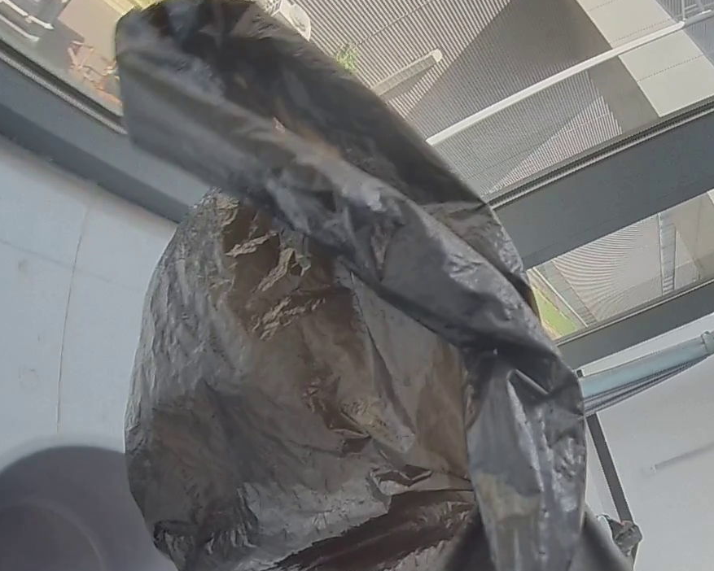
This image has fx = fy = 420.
Prompt: What distance is pixel (156, 228) from the camera at? Give it in cm. Reply in plain English.
Response: Depth: 69.3 cm.

Prompt: How far away from the viewer does pixel (137, 214) sit? Give it in cm. Reply in plain English.
Response: Depth: 67.0 cm.

Prompt: Of pixel (144, 251) and pixel (646, 490), which one is farther from the camera? Reply in plain English.
Response: I think pixel (646, 490).

Prompt: From the camera, how far is pixel (652, 146)? Give it in cm. Reply in plain English.
Response: It's 70.5 cm away.

